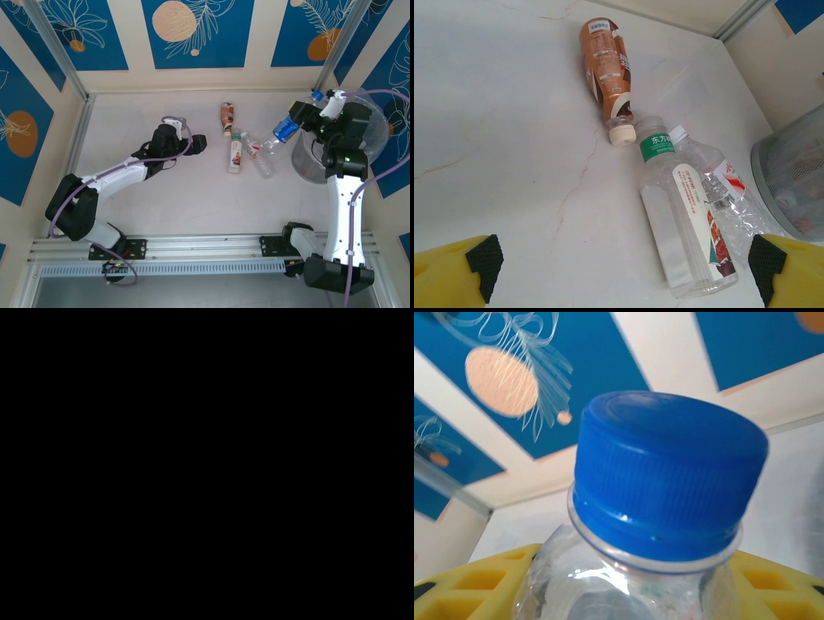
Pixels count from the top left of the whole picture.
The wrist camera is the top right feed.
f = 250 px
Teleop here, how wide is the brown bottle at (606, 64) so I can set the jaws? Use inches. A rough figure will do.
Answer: ~2in
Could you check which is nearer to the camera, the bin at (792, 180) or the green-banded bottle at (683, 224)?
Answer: The green-banded bottle
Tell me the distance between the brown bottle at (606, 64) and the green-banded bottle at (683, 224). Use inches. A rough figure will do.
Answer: ~8in
